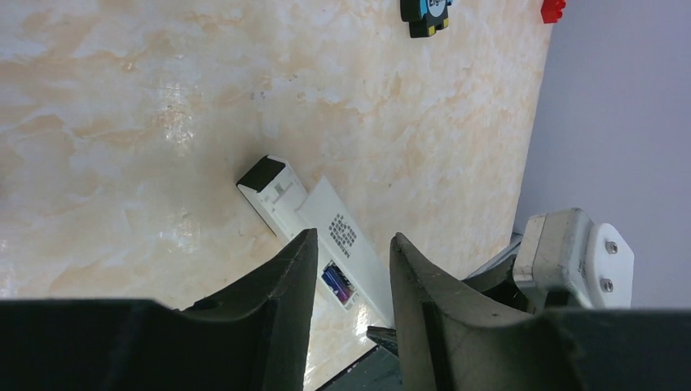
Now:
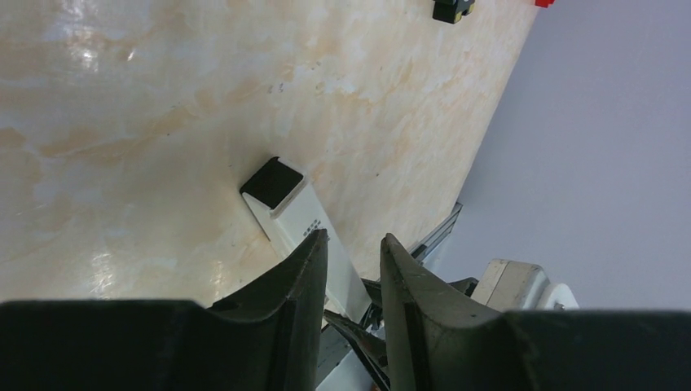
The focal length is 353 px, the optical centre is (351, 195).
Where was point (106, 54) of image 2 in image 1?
[115, 67]
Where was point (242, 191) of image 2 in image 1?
[238, 184]
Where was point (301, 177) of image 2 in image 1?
[284, 163]
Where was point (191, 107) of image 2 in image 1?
[183, 108]
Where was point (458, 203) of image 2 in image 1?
[516, 233]
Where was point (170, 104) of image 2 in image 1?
[166, 104]
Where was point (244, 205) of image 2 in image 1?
[243, 197]
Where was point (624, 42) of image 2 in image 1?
[656, 35]
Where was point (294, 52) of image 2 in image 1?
[269, 67]
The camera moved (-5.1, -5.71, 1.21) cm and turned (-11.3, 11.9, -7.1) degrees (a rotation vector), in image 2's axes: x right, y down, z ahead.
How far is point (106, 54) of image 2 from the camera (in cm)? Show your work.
In image 1: (115, 67)
Lens distortion: small
Without the rotation = (115, 67) rotated by (11.3, -11.9, 7.1) degrees = (-21, -101)
Disparity in y = -101 - 54 = -155 px
Pixels from centre = -101 - 195 = -296 px
Depth = (focal length · move down - pixels from centre · move ahead) / disparity = (353 · (-5.71) - (-296) · 1.21) / (-155) = (-2015.63 - (-358.16)) / (-155) = -1657.47 / (-155) = 10.7 cm
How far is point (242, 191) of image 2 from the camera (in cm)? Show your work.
In image 1: (238, 184)
Lens distortion: small
Without the rotation = (238, 184) rotated by (11.3, -11.9, 7.1) degrees = (152, 87)
Disparity in y = 87 - 191 = -104 px
Pixels from centre = 87 - 195 = -108 px
Depth = (focal length · move down - pixels from centre · move ahead) / disparity = (353 · (-5.71) - (-108) · 1.21) / (-104) = (-2015.63 - (-130.68)) / (-104) = -1884.95 / (-104) = 18.1 cm
